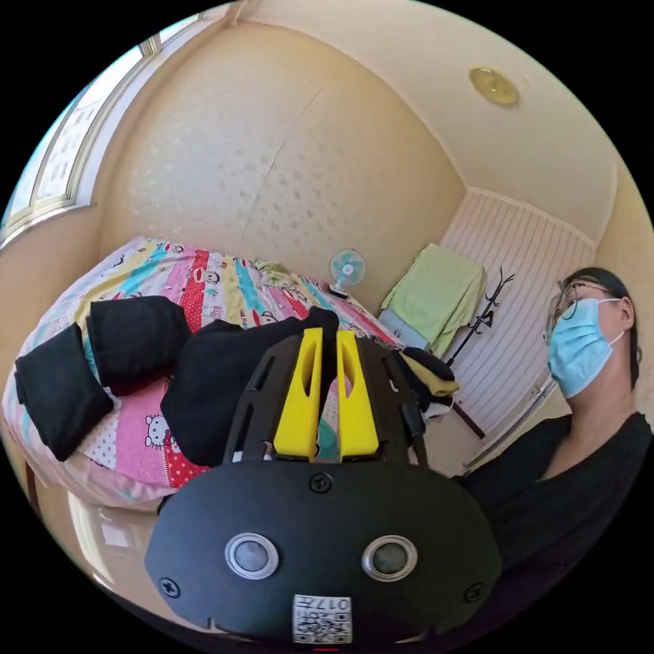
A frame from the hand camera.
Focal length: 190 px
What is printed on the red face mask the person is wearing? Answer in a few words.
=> The mask is light blue, not red.
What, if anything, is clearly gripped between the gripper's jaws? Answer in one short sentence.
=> Nothing is clearly gripped between the jaws.
Would pixel (313, 195) be more than 97 centimeters from the camera in this shot? Answer in JSON.
=> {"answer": true}
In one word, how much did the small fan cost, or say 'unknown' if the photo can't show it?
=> Unknown
How far is the fan located at (347, 267) located from pixel (483, 427), in cm? A rough figure will do. Answer in JSON.
=> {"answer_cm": 345}
Which of these is closer to the viewer: the green cloth located at (436, 293) or the fan located at (347, 267)? Answer in JSON.
=> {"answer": "fan"}
Need depth of the coat stand located at (481, 319) from the camera. [cm] A rough figure will do. Answer in JSON.
=> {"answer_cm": 246}
